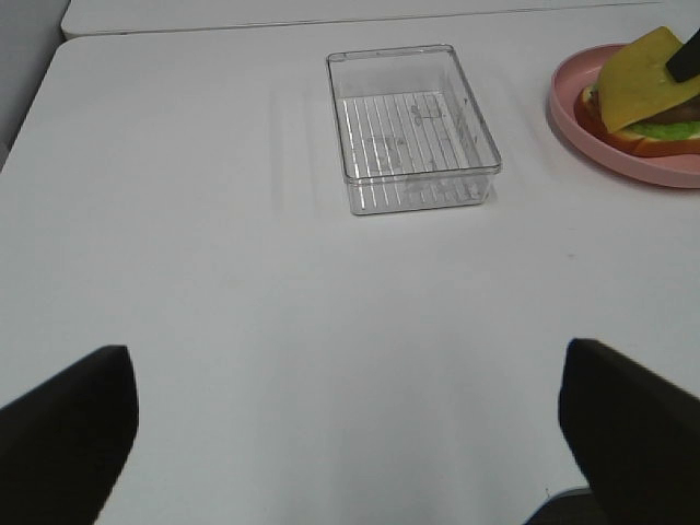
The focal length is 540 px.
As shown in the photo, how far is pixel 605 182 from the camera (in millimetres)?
504

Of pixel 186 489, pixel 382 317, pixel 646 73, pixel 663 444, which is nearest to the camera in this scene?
pixel 663 444

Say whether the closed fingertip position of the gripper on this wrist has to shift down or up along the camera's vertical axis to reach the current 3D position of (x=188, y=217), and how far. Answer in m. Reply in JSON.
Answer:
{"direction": "up", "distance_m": 0.051}

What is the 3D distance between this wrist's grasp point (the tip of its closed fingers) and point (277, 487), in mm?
247

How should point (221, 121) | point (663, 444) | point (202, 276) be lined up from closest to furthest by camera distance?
1. point (663, 444)
2. point (202, 276)
3. point (221, 121)

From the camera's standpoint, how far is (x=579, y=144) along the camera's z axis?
1.700 ft

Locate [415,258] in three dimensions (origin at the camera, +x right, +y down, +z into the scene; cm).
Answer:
(5.6, 1.7, 44.8)

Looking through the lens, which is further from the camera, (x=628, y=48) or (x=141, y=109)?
(x=141, y=109)

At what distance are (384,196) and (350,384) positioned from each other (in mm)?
170

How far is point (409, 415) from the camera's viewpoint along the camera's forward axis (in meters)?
0.36

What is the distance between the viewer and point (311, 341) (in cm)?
39.7

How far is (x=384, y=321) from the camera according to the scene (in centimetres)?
40.9

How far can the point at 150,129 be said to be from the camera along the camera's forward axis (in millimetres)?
559

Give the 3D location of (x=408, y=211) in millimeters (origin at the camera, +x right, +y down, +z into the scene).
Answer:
(54, -24, 483)

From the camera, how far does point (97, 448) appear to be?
0.10 m

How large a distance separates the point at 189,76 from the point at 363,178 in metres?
0.30

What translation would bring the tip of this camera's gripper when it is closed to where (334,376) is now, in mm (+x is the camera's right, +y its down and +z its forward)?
(-10, 65, 258)

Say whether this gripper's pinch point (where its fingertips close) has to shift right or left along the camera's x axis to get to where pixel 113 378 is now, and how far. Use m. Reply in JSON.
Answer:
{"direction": "left", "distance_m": 0.047}

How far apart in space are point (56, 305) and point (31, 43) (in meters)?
0.37

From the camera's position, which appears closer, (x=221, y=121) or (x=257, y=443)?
(x=257, y=443)

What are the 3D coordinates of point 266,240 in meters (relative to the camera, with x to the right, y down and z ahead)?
(-0.070, 0.001, 0.462)

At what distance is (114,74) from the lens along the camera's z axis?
62.1 cm

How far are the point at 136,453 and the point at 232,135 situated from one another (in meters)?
0.32

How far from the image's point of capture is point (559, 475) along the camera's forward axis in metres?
0.34

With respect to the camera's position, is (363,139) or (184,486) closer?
(184,486)

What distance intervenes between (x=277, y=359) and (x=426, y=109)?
32.2 cm

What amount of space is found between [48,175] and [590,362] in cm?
53.1
